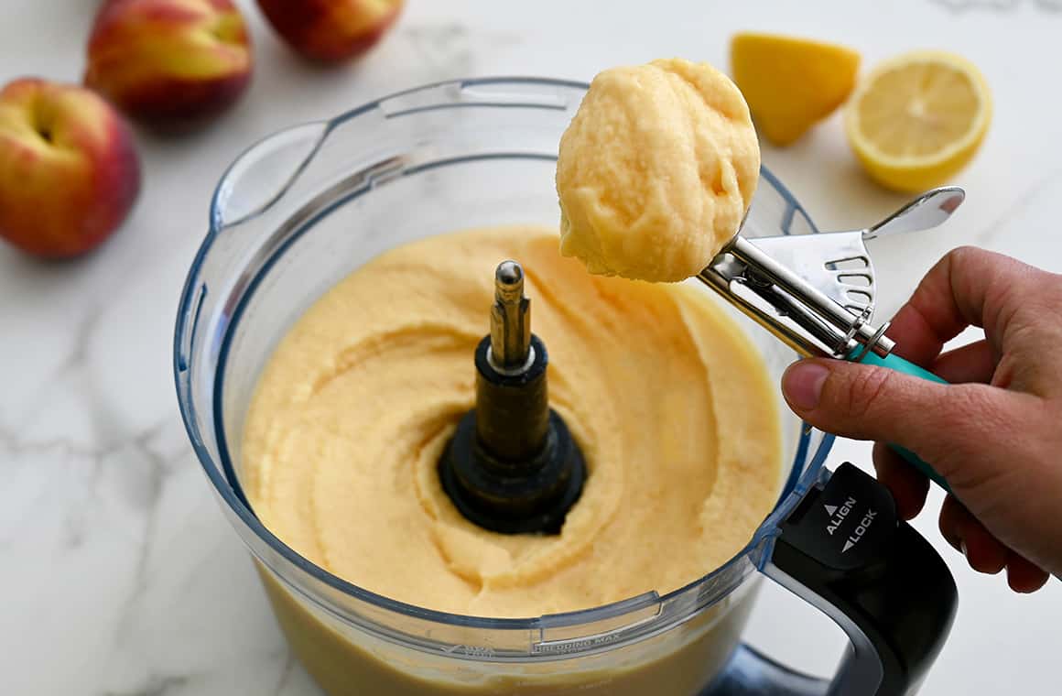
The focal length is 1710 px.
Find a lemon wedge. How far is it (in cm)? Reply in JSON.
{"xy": [918, 119], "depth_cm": 65.8}
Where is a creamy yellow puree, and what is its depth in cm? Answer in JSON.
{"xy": [420, 383], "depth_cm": 54.9}
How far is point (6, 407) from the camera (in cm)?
59.8
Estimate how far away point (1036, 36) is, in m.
0.72
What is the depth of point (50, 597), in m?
0.55
